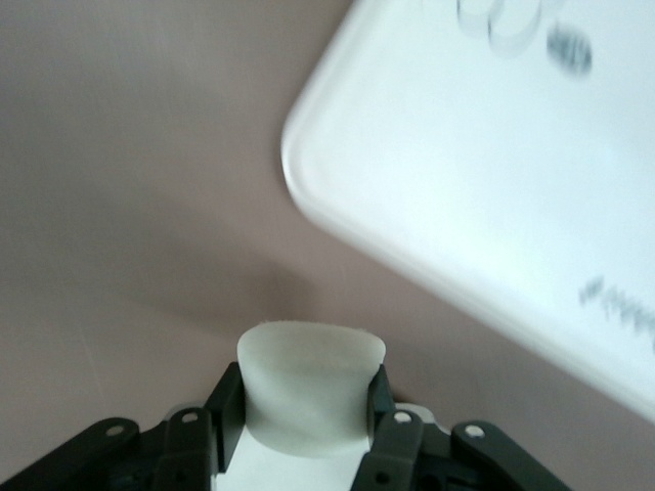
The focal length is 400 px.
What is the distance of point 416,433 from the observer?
0.108 m

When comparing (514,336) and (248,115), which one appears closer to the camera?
(248,115)

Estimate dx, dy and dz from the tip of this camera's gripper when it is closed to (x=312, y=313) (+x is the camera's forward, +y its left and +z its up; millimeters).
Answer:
(51, -1, 28)

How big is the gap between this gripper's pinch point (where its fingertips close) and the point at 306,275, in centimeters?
6.7

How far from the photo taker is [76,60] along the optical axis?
0.184m

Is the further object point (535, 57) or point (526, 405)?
point (526, 405)

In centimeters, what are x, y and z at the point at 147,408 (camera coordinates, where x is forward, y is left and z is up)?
(21.8, 10.1, -8.8)

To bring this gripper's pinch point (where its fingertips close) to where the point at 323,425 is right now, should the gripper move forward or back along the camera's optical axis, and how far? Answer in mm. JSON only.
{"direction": "back", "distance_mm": 26}

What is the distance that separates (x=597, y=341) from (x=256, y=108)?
23.2 cm

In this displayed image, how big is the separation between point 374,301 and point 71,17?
0.200 m

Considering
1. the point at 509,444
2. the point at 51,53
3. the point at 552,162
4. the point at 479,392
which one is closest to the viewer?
the point at 509,444

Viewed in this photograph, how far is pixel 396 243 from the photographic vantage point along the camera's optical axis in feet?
0.681

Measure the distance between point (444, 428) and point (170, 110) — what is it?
0.755ft

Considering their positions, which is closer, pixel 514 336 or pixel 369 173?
pixel 369 173

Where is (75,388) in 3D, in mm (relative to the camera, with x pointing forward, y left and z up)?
(213, 138, -75)

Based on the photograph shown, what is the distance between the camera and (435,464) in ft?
0.342

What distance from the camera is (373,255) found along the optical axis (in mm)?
212

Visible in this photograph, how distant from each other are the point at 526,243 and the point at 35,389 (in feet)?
0.908

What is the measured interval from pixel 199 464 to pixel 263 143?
148 millimetres

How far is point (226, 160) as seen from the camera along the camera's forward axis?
0.197m

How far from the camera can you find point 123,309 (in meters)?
0.207

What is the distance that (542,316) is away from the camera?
0.225 metres

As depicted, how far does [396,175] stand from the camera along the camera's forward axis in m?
0.201

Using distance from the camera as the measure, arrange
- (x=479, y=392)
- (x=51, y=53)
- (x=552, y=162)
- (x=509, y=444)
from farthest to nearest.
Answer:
1. (x=479, y=392)
2. (x=552, y=162)
3. (x=51, y=53)
4. (x=509, y=444)

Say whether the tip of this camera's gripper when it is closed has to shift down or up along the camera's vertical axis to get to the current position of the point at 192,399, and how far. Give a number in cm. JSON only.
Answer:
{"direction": "down", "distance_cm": 2.1}

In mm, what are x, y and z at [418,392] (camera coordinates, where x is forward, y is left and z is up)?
(229, -50, -82)

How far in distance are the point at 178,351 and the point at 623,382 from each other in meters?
0.262
